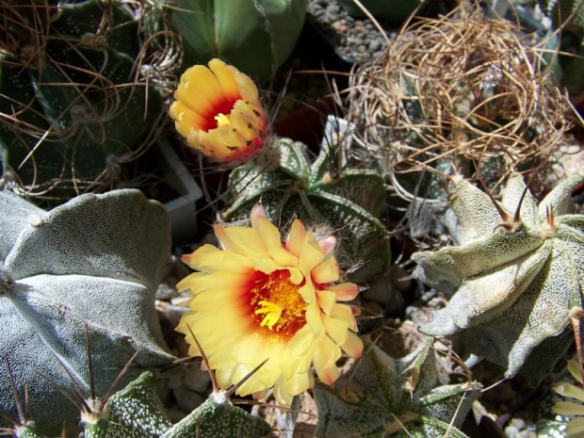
would the yellow cactus flower @ 268,307 be more than 4.6 cm across
Yes or no?
Yes

I'm curious how wide the cactus flower bud @ 219,112 is.
4.1 cm

Tell me the distance from the viewpoint to the cactus flower bud @ 219,112.
36.7 cm

